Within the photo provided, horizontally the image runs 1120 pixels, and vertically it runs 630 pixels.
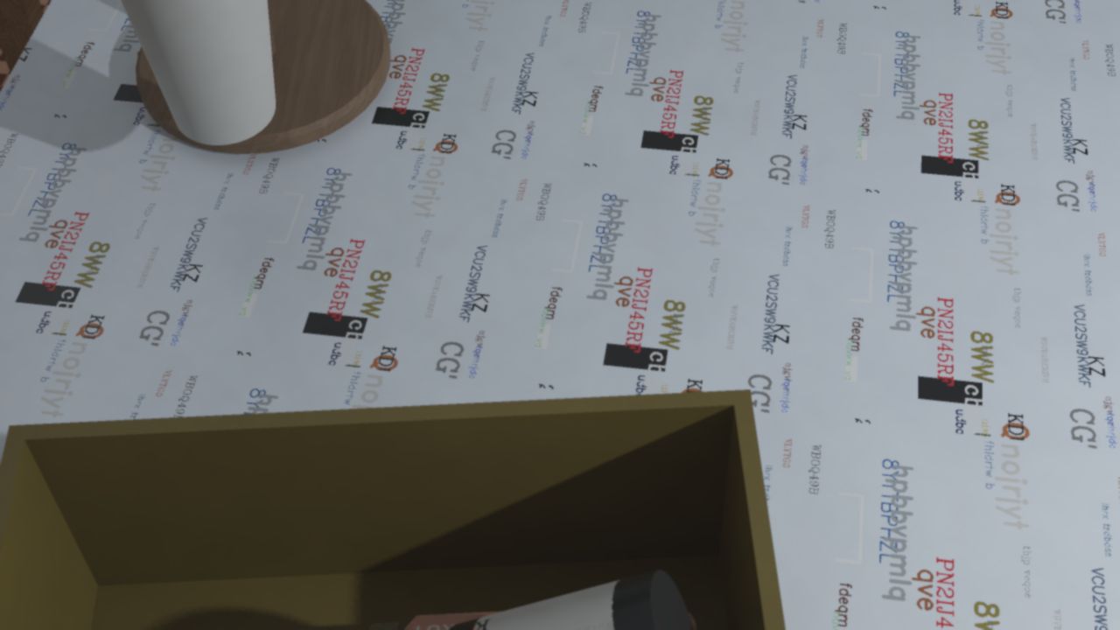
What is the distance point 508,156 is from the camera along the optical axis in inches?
35.26

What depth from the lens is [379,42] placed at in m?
0.940

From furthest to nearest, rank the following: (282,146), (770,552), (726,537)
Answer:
1. (282,146)
2. (726,537)
3. (770,552)

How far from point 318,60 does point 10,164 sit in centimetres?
18.6

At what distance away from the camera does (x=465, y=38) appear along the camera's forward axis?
0.961 metres

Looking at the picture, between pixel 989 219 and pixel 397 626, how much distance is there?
1.336 feet

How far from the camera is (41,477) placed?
65.0 centimetres

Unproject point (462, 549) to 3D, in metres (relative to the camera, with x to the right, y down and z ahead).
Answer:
(-0.044, 0.106, 0.710)

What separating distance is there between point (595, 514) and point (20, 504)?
239 mm

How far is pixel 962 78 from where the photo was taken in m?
0.927

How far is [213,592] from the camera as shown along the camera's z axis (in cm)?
71.8

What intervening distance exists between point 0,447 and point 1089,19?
671 mm

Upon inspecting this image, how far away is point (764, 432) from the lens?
77.0cm

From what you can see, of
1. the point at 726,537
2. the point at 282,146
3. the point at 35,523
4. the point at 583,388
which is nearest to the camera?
the point at 35,523

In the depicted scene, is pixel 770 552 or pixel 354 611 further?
pixel 354 611

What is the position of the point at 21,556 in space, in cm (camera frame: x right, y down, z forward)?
(-21.2, 9.5, 62.1)

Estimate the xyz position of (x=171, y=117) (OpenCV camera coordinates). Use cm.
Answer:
(-22.2, -11.3, 90.3)

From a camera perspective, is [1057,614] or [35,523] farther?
[1057,614]

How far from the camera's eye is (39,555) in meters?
0.643

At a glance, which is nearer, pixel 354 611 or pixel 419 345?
pixel 354 611

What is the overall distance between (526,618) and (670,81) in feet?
1.448

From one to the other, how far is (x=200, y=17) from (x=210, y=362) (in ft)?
0.574

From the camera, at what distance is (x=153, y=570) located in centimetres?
71.3
